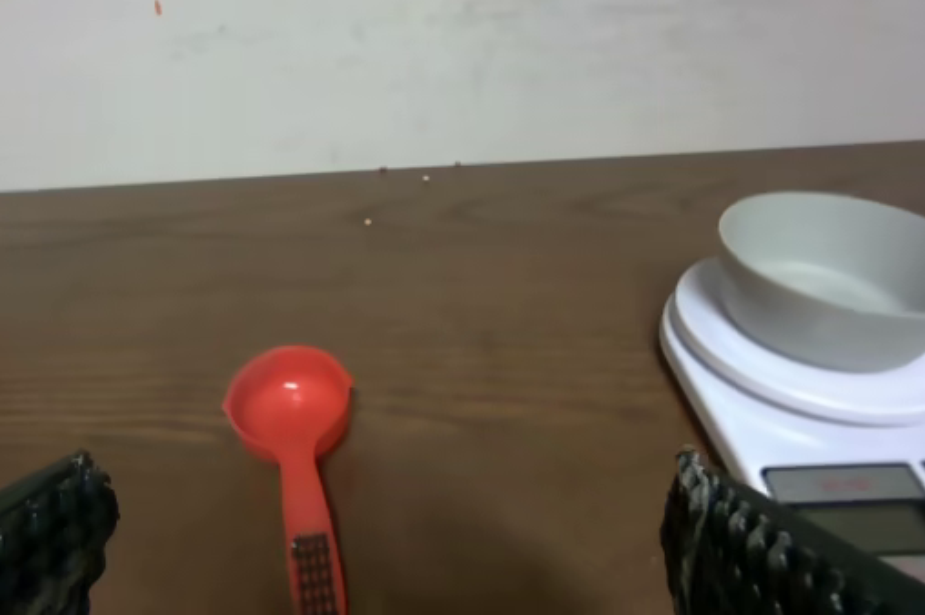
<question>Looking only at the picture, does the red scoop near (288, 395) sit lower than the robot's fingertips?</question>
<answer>No.</answer>
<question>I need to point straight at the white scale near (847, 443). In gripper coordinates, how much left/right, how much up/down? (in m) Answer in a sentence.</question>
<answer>In the end effector's frame, pointing the fingers straight at the white scale near (847, 443) calls for a shift of 0.211 meters to the right and 0.111 meters down.</answer>
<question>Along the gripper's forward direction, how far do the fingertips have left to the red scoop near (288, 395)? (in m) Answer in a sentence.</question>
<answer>For the fingertips to be even with the red scoop near (288, 395), the arm must advance 0.199 meters.</answer>
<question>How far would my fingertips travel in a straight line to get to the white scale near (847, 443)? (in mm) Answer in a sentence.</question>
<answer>The distance separating the white scale near (847, 443) from the fingertips is 277 millimeters.</answer>
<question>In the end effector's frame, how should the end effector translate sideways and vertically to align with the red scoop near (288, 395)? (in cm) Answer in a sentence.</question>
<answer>The sideways and vertical offset from the gripper's axis to the red scoop near (288, 395) is 5.8 centimeters to the left and 12.7 centimeters down.</answer>
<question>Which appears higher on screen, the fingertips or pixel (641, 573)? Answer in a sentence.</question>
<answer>The fingertips are higher in the image.</answer>
